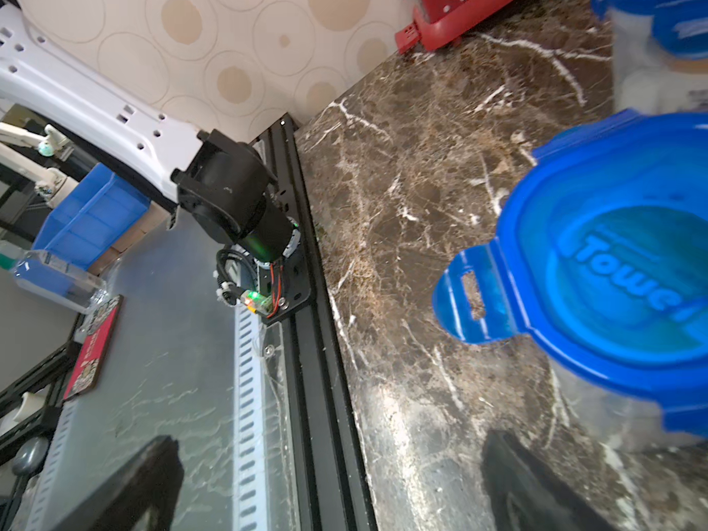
[request] how far is the hand from the blue lid at pixel column 654, row 252 at the finger tips
Answer in inches. Round it.
[reply] 4 inches
